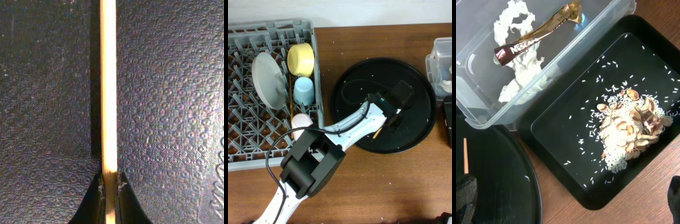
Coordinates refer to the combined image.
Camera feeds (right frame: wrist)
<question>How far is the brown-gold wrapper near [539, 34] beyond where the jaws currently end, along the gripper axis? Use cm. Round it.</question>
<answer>30 centimetres.</answer>
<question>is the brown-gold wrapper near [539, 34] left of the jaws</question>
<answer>Yes.</answer>
